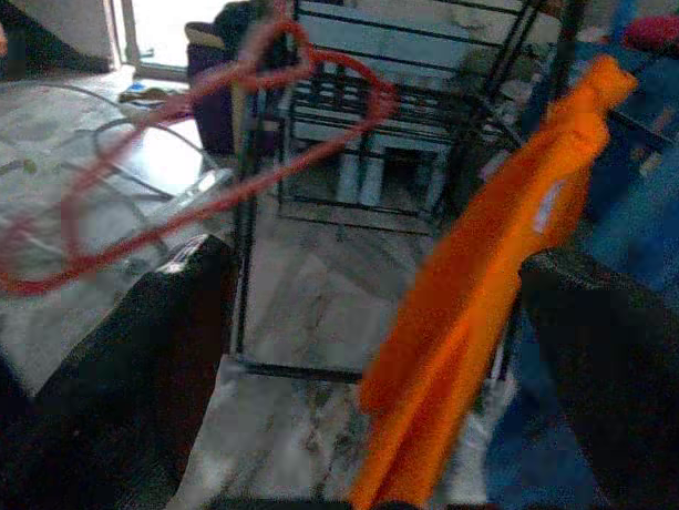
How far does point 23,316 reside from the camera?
949 millimetres

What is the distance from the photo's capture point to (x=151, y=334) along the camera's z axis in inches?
2.52

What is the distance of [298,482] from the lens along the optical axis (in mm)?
759

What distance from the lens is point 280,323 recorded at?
3.417 ft

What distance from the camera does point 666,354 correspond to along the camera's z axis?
2.44 inches

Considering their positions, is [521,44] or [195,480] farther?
[521,44]

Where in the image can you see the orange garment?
(489, 277)

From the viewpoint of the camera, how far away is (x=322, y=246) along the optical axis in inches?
51.35

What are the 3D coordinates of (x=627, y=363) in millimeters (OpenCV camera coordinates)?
(44, 16, 67)

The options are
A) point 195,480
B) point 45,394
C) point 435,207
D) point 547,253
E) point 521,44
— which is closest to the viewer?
point 45,394

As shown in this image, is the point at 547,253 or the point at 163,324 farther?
the point at 547,253

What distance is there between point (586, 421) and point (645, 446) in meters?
0.01

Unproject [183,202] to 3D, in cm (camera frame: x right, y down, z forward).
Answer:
(-37.4, -12.6, 107.4)

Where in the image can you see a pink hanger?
(202, 155)

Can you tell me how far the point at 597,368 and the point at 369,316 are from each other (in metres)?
1.03

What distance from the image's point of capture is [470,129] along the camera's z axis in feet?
3.94

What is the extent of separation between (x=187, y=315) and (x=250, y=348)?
932 millimetres

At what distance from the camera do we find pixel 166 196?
4.540ft
